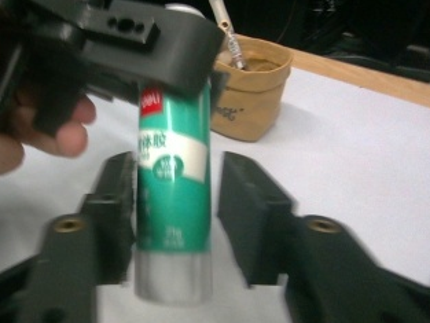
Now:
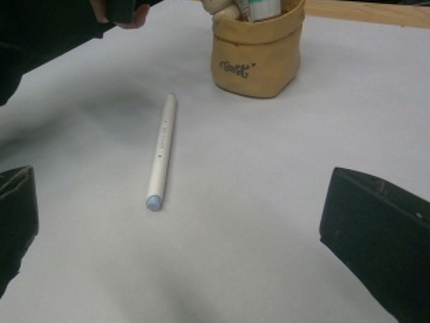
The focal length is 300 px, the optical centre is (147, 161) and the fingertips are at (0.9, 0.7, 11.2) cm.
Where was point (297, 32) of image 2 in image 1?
[282, 85]
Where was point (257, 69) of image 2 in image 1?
[244, 114]
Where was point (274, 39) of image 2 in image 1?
[263, 89]
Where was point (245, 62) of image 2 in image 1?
[234, 106]
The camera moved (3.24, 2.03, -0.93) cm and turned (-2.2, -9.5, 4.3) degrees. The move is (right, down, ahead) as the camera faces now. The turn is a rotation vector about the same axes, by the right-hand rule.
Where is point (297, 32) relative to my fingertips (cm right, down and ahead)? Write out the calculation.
In image 1: (282, 85)
Lens distortion: small
Without the rotation = (282, 85) rotated by (2.2, 9.5, -4.3) degrees = (342, 52)
Disparity in x = 342 - 297 = 45 px
Pixels from centre = 342 - 147 = 195 px
Depth = (focal length * move right - pixels from centre * move ahead) / disparity = (300 * 3.24 - 195 * (-0.93)) / 45 = (972 - (-181.35)) / 45 = 1153.35 / 45 = 25.6 cm
Right of the camera ~ 12.9 cm
Down from the camera ~ -11.2 cm
From the fingertips = (right, down, depth) - fingertips = (12.9, -11.2, 25.6) - (0.9, 0.7, 11.2) = (12.0, -11.9, 14.4) cm
Between the fingers? no
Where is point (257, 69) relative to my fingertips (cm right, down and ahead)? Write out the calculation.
In image 1: (244, 114)
Lens distortion: small
Without the rotation = (244, 114) rotated by (2.2, 9.5, -4.3) degrees = (299, 89)
Disparity in x = 299 - 257 = 42 px
Pixels from centre = 299 - 147 = 152 px
Depth = (focal length * move right - pixels from centre * move ahead) / disparity = (300 * 3.24 - 152 * (-0.93)) / 42 = (972 - (-141.36)) / 42 = 1113.36 / 42 = 26.5 cm
Right of the camera = (x - centre x) * depth / focal length = (257 - 147) * 26.5 / 300 = 9.7 cm
Down from the camera = (y - centre y) * depth / focal length = (69 - 161) * 26.5 / 300 = -8.1 cm
From the fingertips = (right, down, depth) - fingertips = (9.7, -8.1, 26.5) - (0.9, 0.7, 11.2) = (8.8, -8.8, 15.3) cm
Between the fingers? no
